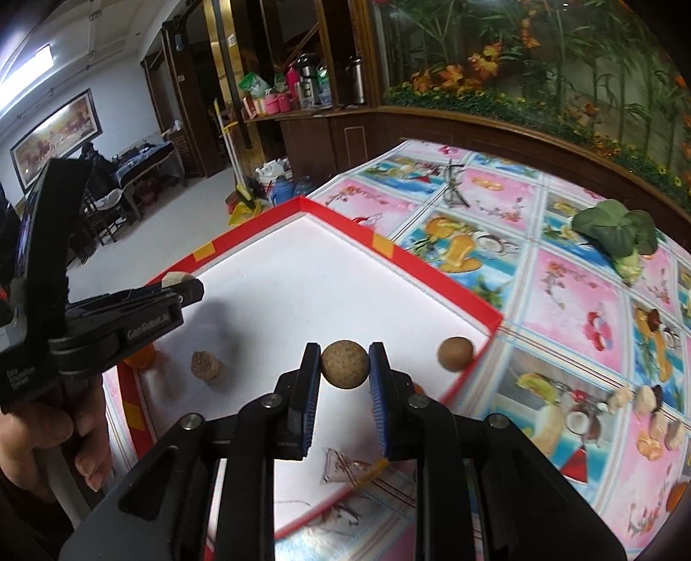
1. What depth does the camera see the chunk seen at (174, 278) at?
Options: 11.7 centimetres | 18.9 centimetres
18.9 centimetres
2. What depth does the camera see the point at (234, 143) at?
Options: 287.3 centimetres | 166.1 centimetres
166.1 centimetres
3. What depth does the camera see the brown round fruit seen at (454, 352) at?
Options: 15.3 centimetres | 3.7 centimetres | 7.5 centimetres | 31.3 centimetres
15.3 centimetres
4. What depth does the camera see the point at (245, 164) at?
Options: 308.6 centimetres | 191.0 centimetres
191.0 centimetres
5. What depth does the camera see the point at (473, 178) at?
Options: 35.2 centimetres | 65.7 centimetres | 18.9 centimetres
35.2 centimetres
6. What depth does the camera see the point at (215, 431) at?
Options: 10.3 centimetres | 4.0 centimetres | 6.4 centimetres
6.4 centimetres
